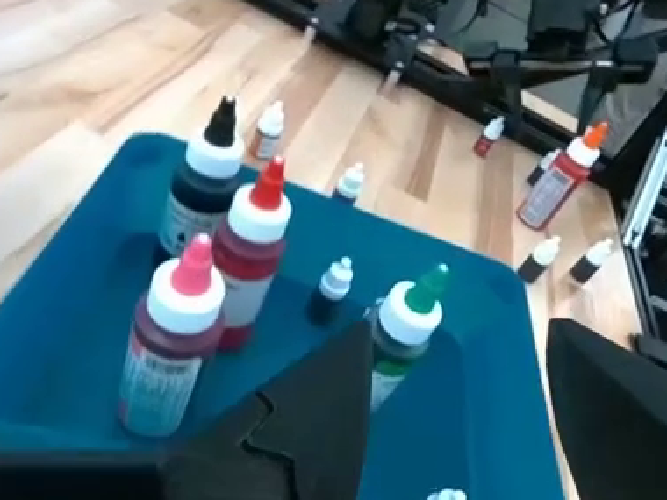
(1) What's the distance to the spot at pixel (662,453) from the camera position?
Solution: About 0.060 m from the camera.
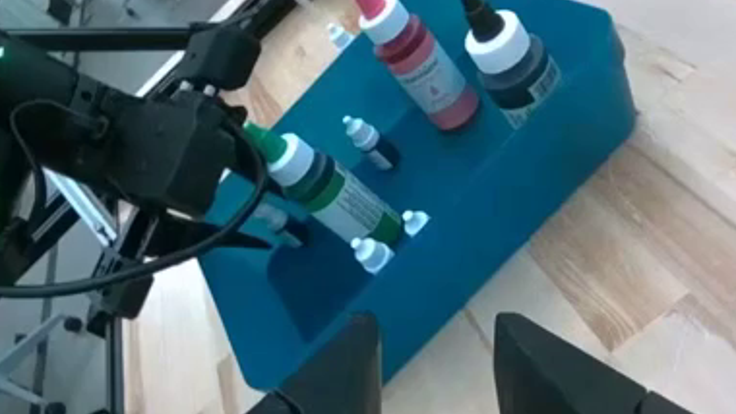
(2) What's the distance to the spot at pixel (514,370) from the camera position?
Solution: About 0.092 m from the camera.
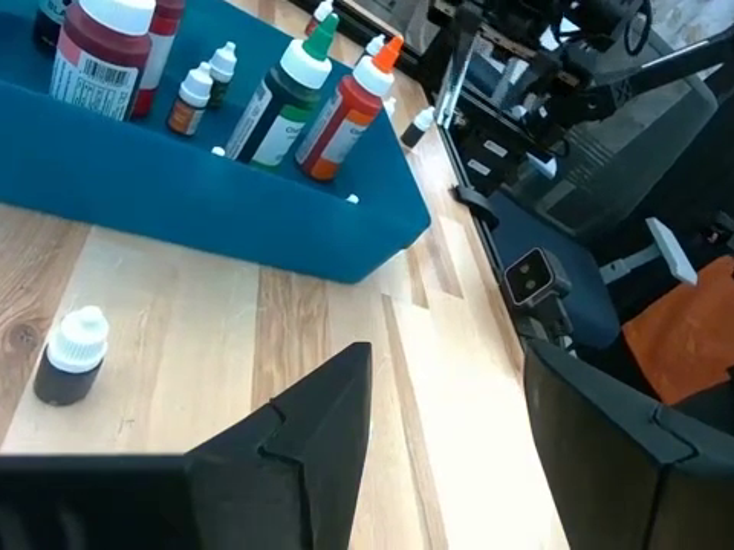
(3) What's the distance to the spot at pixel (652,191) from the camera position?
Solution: About 1.928 m from the camera.
